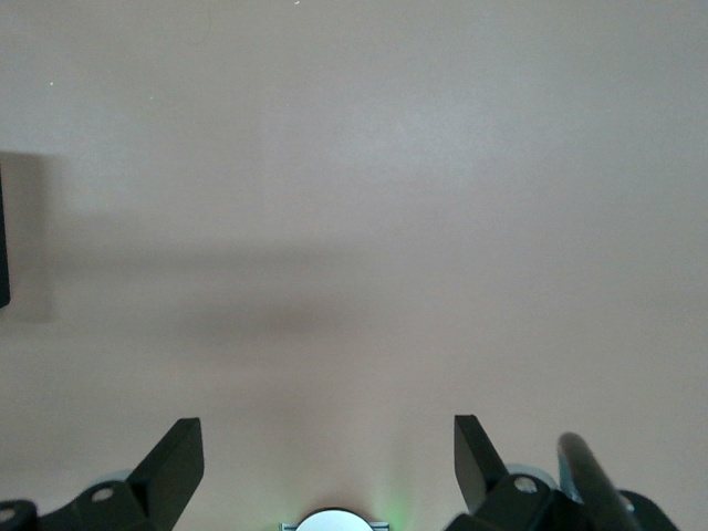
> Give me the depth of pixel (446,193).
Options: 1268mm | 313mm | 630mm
630mm
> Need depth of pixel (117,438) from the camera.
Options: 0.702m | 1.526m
0.702m
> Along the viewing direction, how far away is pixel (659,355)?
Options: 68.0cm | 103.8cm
68.0cm
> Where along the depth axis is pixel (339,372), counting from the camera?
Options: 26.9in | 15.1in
26.9in
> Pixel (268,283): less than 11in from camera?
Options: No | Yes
No
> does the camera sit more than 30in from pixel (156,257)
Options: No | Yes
No
